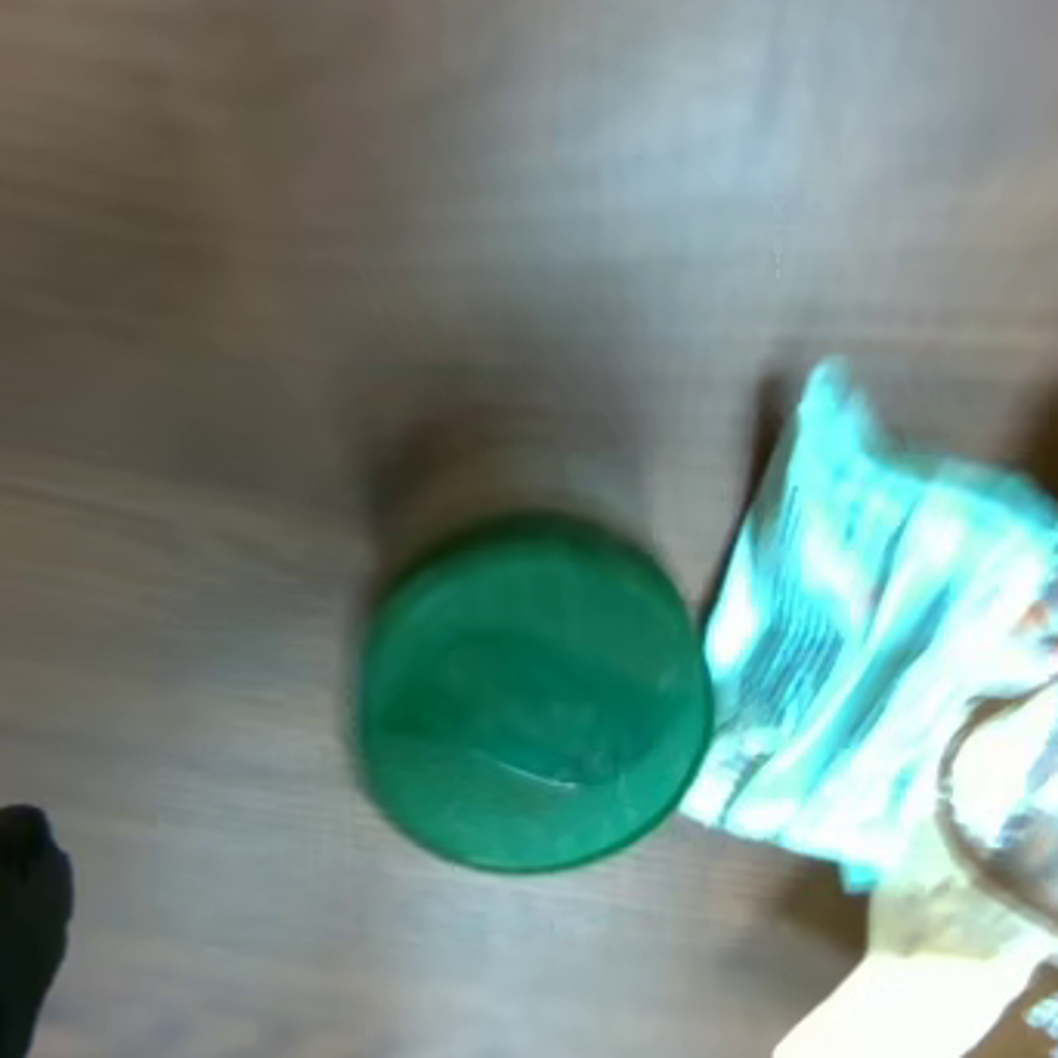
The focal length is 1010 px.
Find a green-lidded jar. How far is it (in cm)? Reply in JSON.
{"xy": [536, 685], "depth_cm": 17.9}
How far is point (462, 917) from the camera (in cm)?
29.2
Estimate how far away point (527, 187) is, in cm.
23.2
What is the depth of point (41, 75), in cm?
21.7
